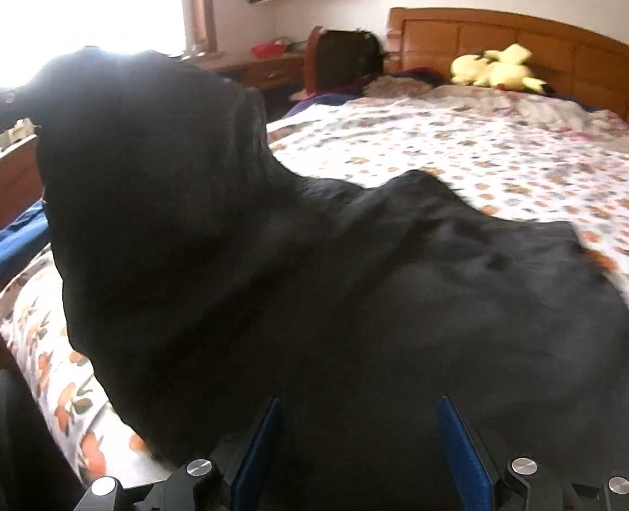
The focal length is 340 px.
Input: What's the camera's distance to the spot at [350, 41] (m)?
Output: Roughly 1.419 metres.
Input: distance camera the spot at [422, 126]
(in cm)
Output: Close to 83.5 centimetres.
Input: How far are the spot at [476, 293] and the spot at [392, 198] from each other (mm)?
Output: Approximately 139 millimetres.
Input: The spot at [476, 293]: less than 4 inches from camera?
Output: No.
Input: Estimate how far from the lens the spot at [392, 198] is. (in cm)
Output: 30.3 centimetres from the camera.
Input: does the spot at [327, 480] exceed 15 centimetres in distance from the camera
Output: No.
